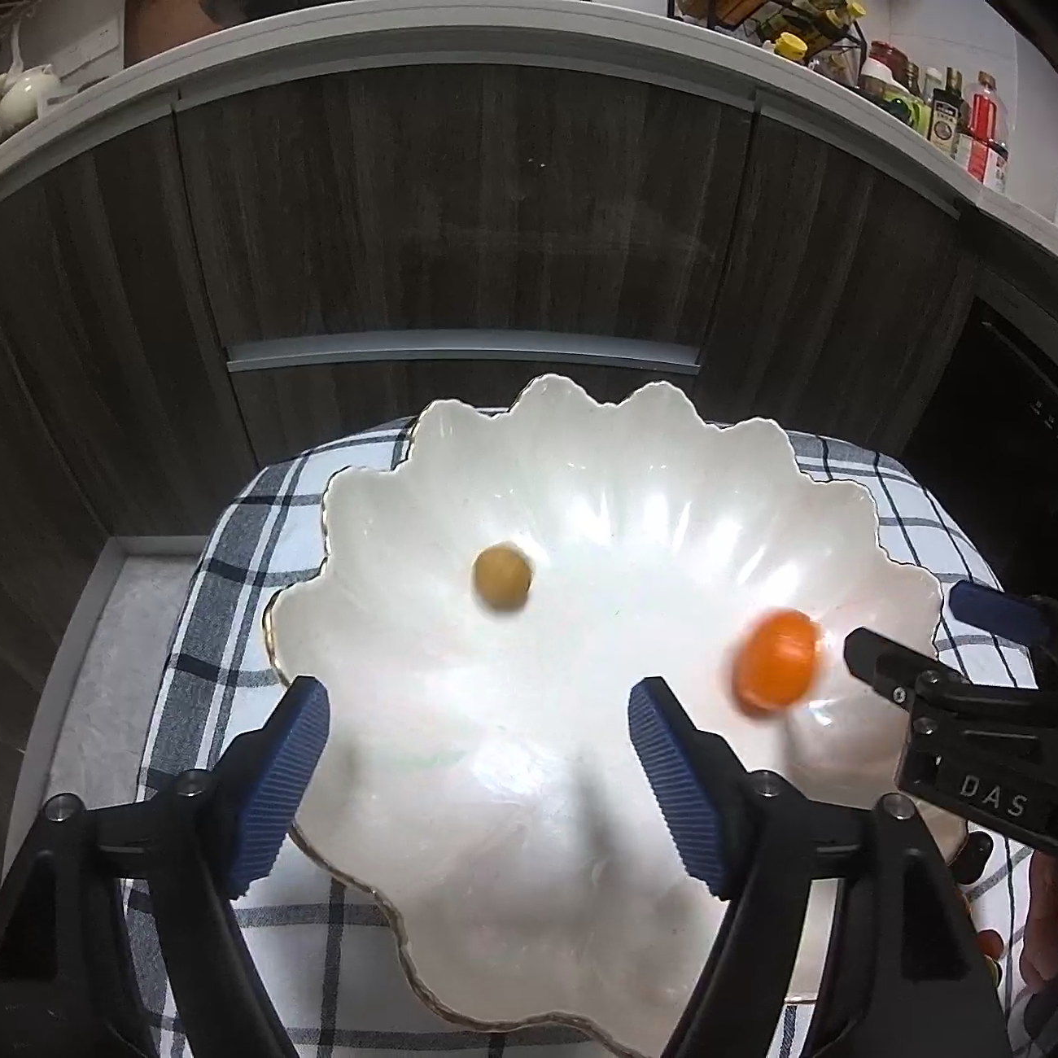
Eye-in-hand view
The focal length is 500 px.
Suppose a coordinate system puts the small tan-brown fruit at pixel (503, 576) at a lower x than the blurred orange fruit at pixel (778, 660). Toward which image side, right or left, does x increase? Answer in JSON.
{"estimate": "right"}
Would `dist(the small tan-brown fruit at pixel (503, 576)) < dist(the grey handle at pixel (461, 355))` evaluate to true, with dist measured from the camera? Answer in JSON.
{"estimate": "yes"}
A robot ignoring depth compares the image sizes of the grey handle at pixel (461, 355) and the small tan-brown fruit at pixel (503, 576). Would it underestimate or overestimate the true size of the small tan-brown fruit at pixel (503, 576) relative to the grey handle at pixel (461, 355)? Answer in JSON.
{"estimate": "overestimate"}
If a divider is placed between the small tan-brown fruit at pixel (503, 576) and the blurred orange fruit at pixel (778, 660), on which side of it in the image does the blurred orange fruit at pixel (778, 660) end up, left or right? Answer in JSON.
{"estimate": "right"}
